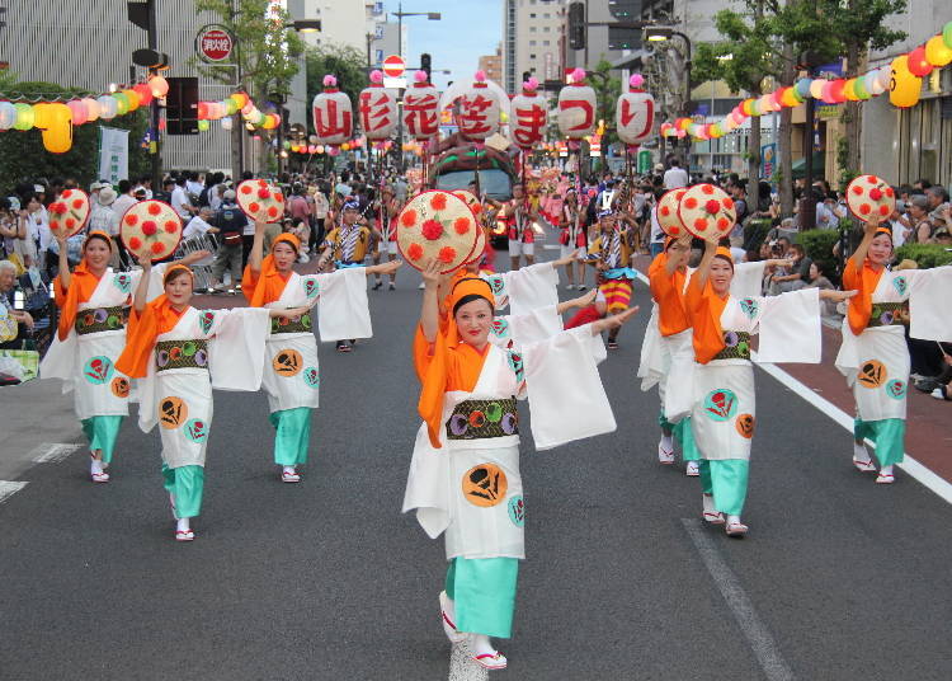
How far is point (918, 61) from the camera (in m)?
14.12
